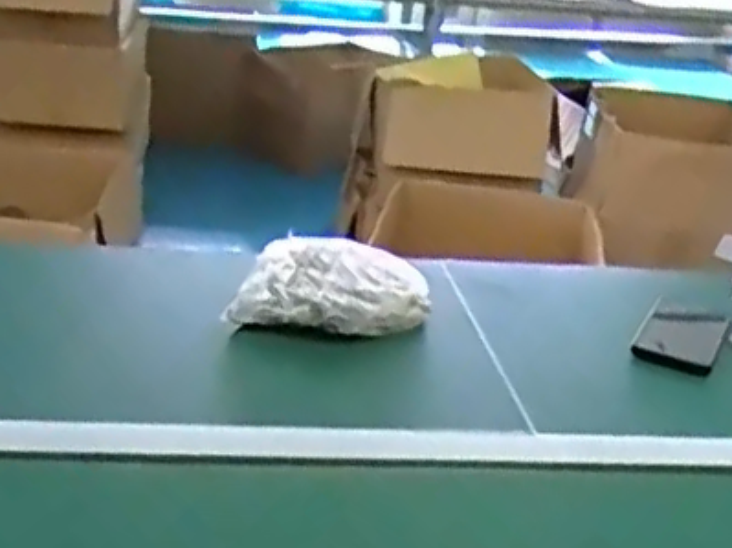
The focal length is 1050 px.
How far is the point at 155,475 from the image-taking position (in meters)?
0.746

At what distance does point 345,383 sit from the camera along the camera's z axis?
1.036 metres

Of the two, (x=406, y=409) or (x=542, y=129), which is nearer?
(x=406, y=409)

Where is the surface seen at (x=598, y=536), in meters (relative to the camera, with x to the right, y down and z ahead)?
(0.181, 0.204, 0.816)

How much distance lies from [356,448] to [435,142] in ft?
6.309

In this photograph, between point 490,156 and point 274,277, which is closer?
point 274,277

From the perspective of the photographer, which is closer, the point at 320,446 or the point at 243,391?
the point at 320,446

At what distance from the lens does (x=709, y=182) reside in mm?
2496

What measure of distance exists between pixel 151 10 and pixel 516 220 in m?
1.063

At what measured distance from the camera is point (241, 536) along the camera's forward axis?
28.82 inches

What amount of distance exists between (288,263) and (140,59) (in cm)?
188.3

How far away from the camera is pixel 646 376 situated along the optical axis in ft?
3.364

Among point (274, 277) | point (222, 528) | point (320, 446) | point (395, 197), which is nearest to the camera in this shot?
point (222, 528)

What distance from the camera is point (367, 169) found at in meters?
2.805

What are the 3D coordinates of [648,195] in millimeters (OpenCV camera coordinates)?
(679, -189, 2549)

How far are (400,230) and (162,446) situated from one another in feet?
4.765

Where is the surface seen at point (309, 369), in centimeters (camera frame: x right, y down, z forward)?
(-5.6, 9.4, 102.9)

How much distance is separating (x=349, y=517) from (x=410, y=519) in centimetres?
4.8

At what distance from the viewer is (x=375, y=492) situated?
774 millimetres

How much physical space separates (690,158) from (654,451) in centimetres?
177.6

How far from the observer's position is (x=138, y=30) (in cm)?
263.0

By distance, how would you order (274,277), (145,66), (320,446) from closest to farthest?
(320,446) → (274,277) → (145,66)

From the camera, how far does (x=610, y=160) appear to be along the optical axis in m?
2.539
